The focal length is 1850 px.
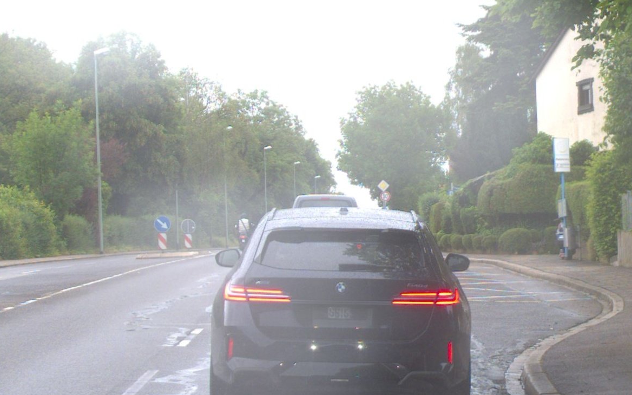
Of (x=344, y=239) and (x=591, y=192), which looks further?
(x=591, y=192)

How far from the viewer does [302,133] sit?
12408 mm

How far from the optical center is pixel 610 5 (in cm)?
1656

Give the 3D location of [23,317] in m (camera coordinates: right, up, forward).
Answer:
(-4.12, -1.68, 26.19)

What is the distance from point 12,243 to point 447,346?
6178 cm

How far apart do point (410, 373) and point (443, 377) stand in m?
0.23

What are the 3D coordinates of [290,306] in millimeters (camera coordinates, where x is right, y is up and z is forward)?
(-169, -719, 12328)

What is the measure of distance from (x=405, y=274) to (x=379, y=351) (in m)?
0.54

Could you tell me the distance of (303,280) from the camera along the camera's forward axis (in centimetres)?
1229

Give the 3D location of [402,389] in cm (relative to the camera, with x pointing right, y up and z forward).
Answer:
(57, -126, 1225)

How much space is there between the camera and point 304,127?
12.3 metres

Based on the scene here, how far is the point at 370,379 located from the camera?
12.2 m

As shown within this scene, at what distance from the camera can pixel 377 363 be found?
481 inches

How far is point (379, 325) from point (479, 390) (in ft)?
2.60

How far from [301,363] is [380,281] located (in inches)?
29.9

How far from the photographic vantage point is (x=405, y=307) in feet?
40.5

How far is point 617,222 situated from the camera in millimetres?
44524

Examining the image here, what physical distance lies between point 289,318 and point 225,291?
0.46 meters

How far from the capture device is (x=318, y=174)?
40.3 feet
